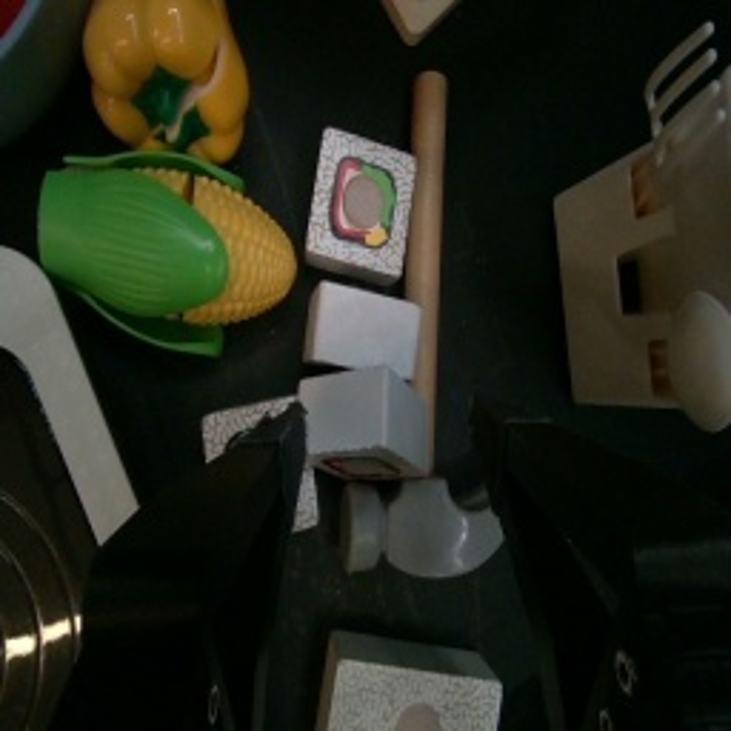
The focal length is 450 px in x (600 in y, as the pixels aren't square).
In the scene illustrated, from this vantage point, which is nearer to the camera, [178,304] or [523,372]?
[178,304]

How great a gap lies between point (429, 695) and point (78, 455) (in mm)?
143

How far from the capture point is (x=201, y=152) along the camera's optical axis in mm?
162

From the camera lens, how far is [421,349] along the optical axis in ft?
0.59

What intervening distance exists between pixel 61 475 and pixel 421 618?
145 millimetres

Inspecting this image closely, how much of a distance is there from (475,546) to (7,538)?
0.16 meters

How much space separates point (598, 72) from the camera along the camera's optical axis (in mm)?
228

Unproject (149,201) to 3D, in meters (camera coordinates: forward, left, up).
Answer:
(0.139, 0.068, 0.038)

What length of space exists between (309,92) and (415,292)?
0.08 meters

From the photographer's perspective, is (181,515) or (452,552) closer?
(181,515)

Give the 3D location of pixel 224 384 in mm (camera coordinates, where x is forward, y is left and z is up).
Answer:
(180, 58, -6)

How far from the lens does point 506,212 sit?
0.21 metres

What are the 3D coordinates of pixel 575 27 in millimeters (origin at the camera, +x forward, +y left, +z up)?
(226, -106, 129)

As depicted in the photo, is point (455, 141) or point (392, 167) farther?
point (455, 141)

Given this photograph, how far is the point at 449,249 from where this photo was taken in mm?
205

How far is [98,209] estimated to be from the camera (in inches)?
5.40

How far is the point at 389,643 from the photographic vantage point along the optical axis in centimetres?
18.7

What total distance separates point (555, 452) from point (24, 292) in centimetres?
15.8

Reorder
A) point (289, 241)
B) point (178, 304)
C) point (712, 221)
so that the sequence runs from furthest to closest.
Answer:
point (289, 241) → point (178, 304) → point (712, 221)

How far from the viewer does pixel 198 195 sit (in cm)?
14.8

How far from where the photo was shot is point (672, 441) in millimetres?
227

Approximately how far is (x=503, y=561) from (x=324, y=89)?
0.583 ft

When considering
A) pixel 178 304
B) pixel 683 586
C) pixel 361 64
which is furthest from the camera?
pixel 361 64
